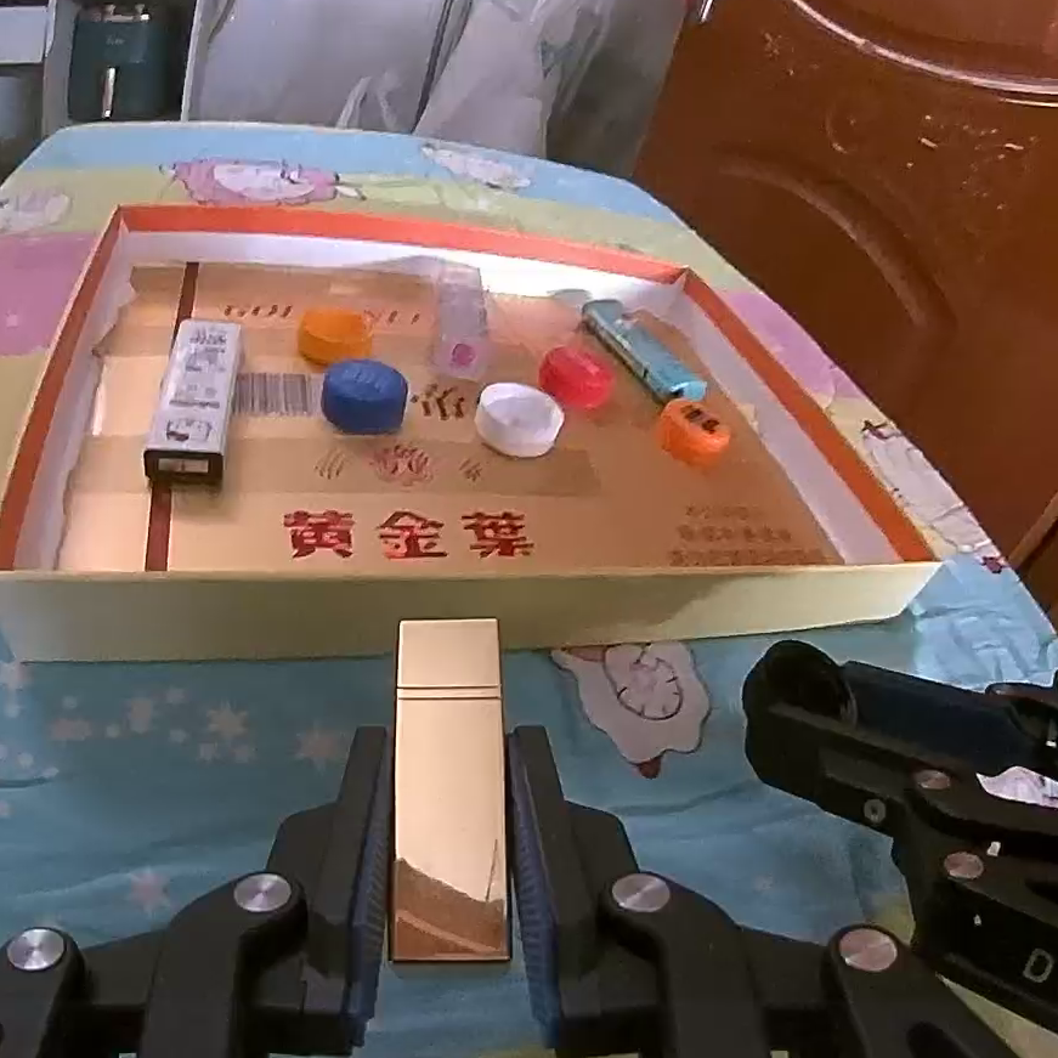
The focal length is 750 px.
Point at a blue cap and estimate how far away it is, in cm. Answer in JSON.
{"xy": [363, 395], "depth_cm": 24.4}
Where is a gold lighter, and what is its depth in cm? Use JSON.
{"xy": [451, 855], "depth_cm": 10.5}
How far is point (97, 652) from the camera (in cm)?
16.5
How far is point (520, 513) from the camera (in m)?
0.242
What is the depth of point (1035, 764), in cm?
12.9
